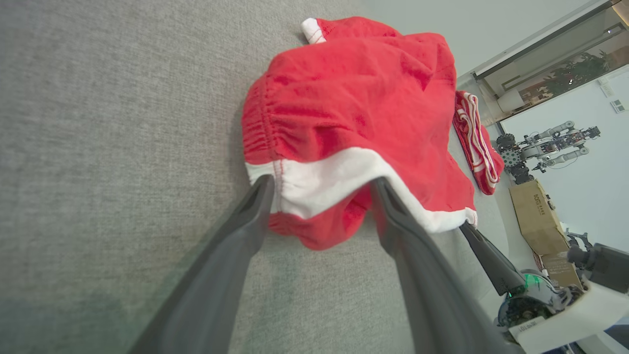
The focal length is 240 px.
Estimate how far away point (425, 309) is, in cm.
6.0
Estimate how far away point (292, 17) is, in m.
0.19
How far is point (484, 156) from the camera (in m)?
0.38
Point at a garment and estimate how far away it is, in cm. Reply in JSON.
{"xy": [348, 111], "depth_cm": 12.1}
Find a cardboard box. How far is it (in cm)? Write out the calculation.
Pixel: (538, 220)
Opposite edges: (525, 183), (549, 253)
Size in the image = √((549 − 525)² + (253 − 183)²) = 74 px
Actual size ≈ 68.6 cm
Depth = focal length × actual size / size in the image = 240 × 68.6 / 74 = 222.5 cm
